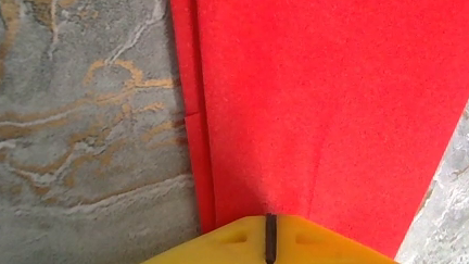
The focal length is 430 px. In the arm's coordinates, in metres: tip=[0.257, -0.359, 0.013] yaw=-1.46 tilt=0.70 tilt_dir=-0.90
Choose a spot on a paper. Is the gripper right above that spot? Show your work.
Paper: pixel (332, 5)
Where the gripper would land: (261, 238)
Error right in the image ~ 0.018 m
Error up in the image ~ 0.051 m
Image right, in the arm's axes = (cos(yaw), sin(yaw)) = (cos(-1.46), sin(-1.46)) = (0.111, -0.994)
Image up, in the arm's axes = (-sin(yaw), cos(yaw)) = (0.994, 0.111)
Move = error right * image right + error up * image up = 0.018 * (0.111, -0.994) + 0.051 * (0.994, 0.111) = (0.053, -0.012) m
Goal = tip + move = (0.257, -0.359) + (0.053, -0.012) = (0.310, -0.371) m
Distance to move = sqrt(0.053**2 + (-0.012)**2) = 0.054 m
Lined up (within 0.02 m)? 0.054 >= 0.02, so no
